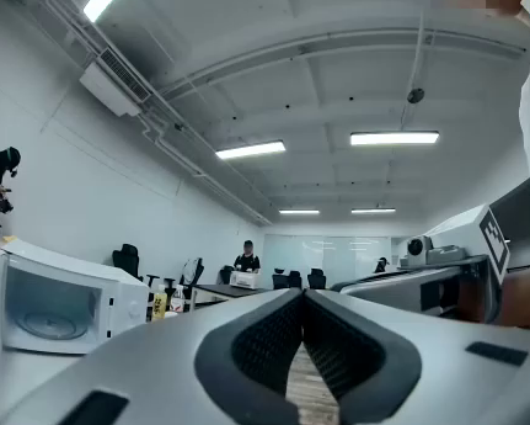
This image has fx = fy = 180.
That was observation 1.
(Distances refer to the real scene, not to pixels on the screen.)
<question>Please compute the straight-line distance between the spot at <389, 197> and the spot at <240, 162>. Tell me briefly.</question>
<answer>Around 4.81 m, point to point.</answer>
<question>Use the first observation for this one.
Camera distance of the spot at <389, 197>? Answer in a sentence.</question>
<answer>That's 5.23 m.</answer>
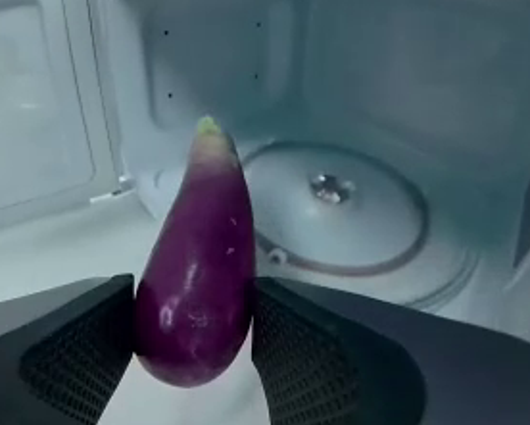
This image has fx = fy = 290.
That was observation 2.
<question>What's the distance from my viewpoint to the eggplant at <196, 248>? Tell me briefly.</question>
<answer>Roughly 0.10 m from the viewpoint.</answer>
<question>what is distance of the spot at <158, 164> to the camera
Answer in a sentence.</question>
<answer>The camera is 0.27 m from the spot at <158, 164>.</answer>
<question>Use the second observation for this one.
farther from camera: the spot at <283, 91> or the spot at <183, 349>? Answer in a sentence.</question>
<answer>My answer is the spot at <283, 91>.</answer>
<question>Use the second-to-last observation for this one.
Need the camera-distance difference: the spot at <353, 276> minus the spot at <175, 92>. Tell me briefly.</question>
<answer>Just about 2.47 m.</answer>
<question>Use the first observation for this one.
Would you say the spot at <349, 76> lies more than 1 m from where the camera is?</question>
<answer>Yes.</answer>
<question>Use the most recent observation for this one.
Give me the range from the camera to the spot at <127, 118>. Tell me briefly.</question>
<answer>0.23 m or so.</answer>
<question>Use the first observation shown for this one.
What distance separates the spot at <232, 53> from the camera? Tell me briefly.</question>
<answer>Somewhere near 1.91 m.</answer>
